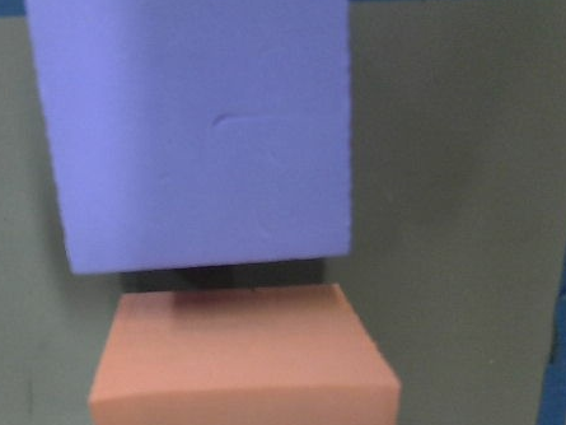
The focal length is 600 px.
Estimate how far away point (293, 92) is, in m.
0.115
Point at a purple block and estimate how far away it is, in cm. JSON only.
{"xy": [196, 106], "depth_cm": 11.5}
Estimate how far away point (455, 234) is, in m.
0.186
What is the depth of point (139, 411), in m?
0.118
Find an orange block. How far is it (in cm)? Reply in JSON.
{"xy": [244, 405], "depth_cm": 11.6}
